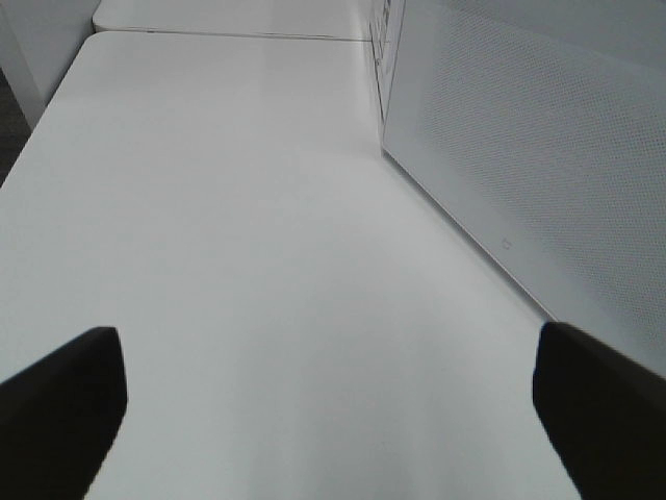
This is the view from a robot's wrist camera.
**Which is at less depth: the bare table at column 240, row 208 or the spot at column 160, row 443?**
the spot at column 160, row 443

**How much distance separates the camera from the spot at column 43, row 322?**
37.8 cm

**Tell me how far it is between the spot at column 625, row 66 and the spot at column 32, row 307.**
42.2 cm

